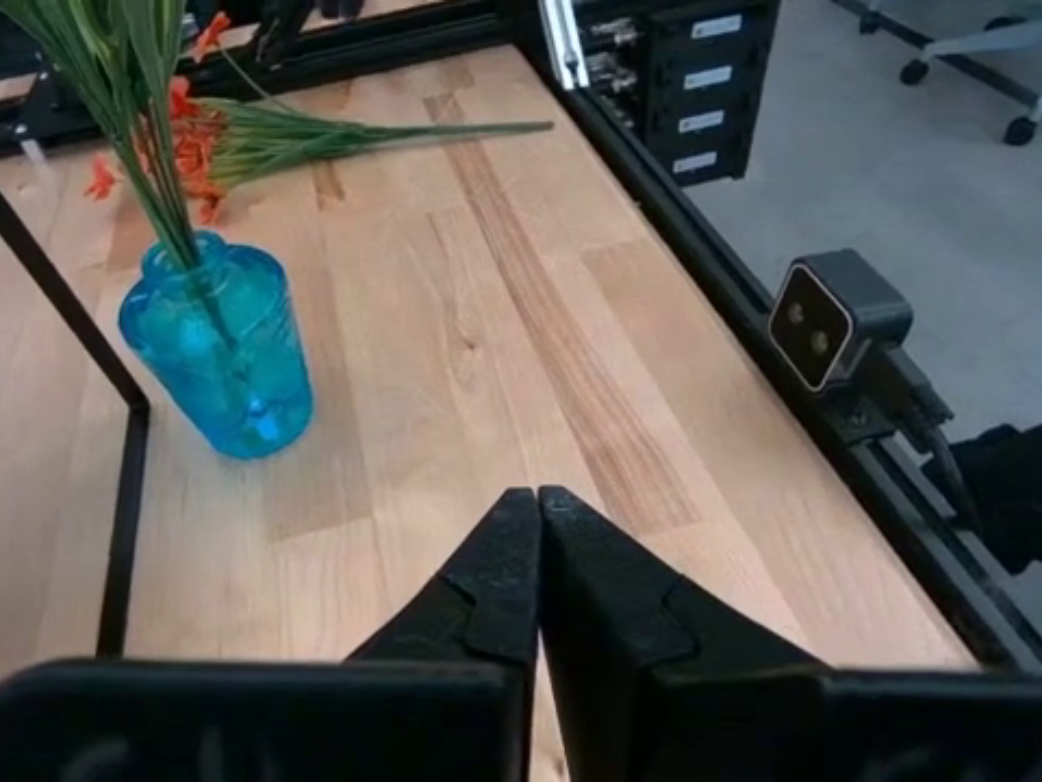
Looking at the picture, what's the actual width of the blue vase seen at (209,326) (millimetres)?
65 mm or so.

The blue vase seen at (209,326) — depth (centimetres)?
Depth: 28.0 cm.

